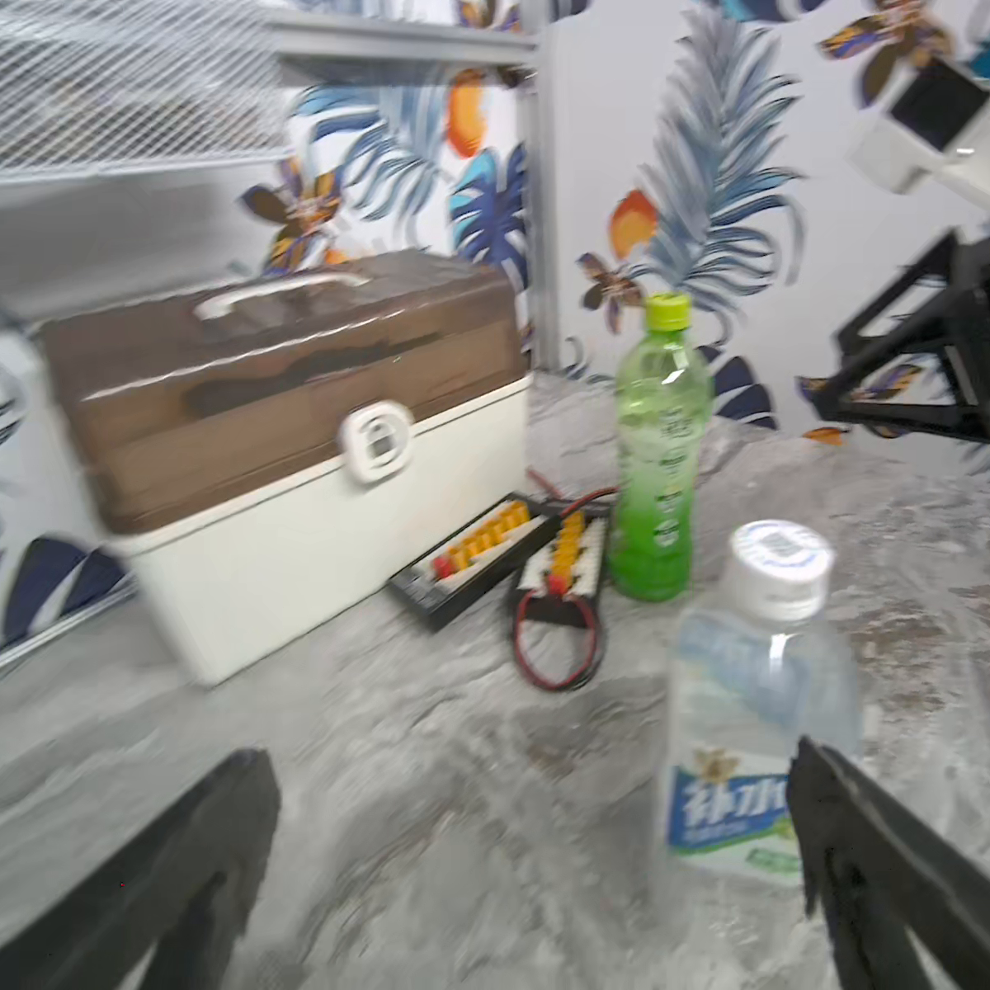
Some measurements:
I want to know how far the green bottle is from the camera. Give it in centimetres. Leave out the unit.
36.0
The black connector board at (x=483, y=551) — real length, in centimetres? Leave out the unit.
14.0
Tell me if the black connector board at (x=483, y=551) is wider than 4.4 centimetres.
yes
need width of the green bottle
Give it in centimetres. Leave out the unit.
5.3
